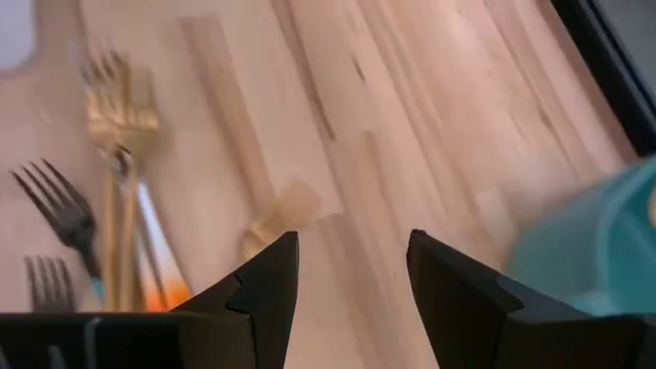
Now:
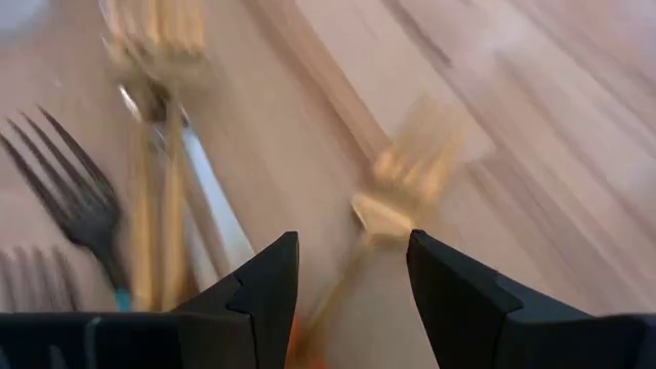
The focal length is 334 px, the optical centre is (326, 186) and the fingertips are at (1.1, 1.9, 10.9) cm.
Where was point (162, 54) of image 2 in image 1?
[126, 128]
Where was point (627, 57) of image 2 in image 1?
[454, 149]
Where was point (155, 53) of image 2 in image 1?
[121, 127]
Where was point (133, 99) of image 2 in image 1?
[105, 151]
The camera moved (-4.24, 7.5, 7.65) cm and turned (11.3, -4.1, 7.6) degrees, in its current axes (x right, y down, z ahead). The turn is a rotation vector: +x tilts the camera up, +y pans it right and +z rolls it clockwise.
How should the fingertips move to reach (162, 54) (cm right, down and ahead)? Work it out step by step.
Same point in image 1: (126, 128)
Lens distortion: small
With the camera's turn undone = (126, 128) rotated by (-11.3, 4.1, -7.6) degrees = (157, 219)
Shift in y = 219 − 54 = 165 px
Pixels from centre = 219 − 186 = 33 px
Depth = (focal length × move down − pixels from centre × move ahead) ÷ shift = (334 × 7.5 − 33 × 7.65) ÷ 165 = (2505 − 252.45) ÷ 165 = 2252.55 ÷ 165 = 13.7 cm
Right of the camera = (x − centre x) × depth ÷ focal length = (162 − 326) × 13.7 ÷ 334 = -6.7 cm
Down from the camera = (y − centre y) × depth ÷ focal length = (54 − 186) × 13.7 ÷ 334 = -5.4 cm
Offset = (right, down, depth) − fingertips = (-6.7, -5.4, 13.7) − (1.1, 1.9, 10.9) = (-7.8, -7.3, 2.8) cm
Would closing now pinch that exact spot? no
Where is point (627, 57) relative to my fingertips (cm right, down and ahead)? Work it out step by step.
Same point in image 1: (454, 149)
Lens distortion: small
With the camera's turn undone = (454, 149) rotated by (-11.3, 4.1, -7.6) degrees = (479, 196)
Shift in x = 479 − 627 = -148 px
Pixels from centre = 479 − 326 = 153 px
Depth = (focal length × move right − pixels from centre × move ahead) ÷ shift = (334 × (-4.24) − 153 × 7.65) ÷ (-148) = (-1416.16 − 1170.45) ÷ (-148) = -2586.61 ÷ (-148) = 17.5 cm
Right of the camera ≈ 16.0 cm
Down from the camera ≈ -6.8 cm
Offset = (right, down, depth) − fingertips = (16.0, -6.8, 17.5) − (1.1, 1.9, 10.9) = (14.9, -8.7, 6.6) cm
Would closing now pinch that exact spot? no
